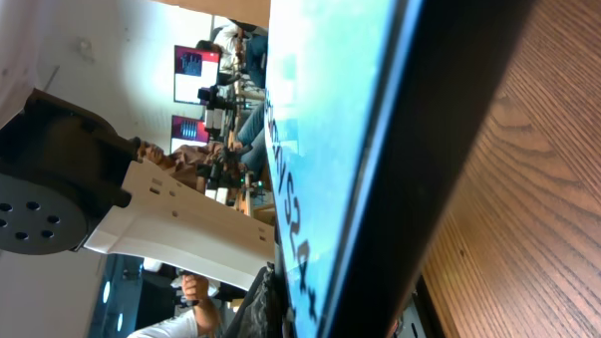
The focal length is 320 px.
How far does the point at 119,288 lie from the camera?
3.694 m

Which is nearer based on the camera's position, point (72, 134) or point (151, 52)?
point (72, 134)

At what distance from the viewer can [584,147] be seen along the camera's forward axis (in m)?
0.241

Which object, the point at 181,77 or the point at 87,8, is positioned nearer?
the point at 181,77

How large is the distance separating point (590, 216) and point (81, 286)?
173.36 inches

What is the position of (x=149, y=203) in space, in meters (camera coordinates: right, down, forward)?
(-0.109, 0.025, 0.231)

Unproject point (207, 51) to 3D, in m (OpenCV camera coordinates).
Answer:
(-0.765, -0.971, 2.645)

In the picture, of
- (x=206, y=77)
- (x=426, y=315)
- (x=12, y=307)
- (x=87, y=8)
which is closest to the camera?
(x=426, y=315)

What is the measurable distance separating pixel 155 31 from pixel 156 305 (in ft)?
10.052

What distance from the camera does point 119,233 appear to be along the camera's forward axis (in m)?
0.229

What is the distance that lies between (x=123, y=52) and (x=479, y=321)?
4.264 meters

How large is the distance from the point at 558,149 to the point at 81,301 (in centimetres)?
438.4

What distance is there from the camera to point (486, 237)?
31.4 cm

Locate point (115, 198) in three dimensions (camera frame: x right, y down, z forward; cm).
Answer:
(-12.5, 2.0, 21.5)

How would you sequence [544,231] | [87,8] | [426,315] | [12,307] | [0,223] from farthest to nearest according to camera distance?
[87,8] → [12,307] → [426,315] → [544,231] → [0,223]

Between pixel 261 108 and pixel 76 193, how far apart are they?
6.535ft

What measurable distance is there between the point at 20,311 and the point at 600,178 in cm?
441.9

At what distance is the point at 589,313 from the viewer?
231 mm

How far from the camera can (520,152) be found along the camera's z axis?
0.288m

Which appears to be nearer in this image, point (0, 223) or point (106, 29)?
point (0, 223)

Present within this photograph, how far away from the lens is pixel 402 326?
14.78 inches

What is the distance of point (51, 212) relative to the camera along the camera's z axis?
196 millimetres

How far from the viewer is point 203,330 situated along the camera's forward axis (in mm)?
1238
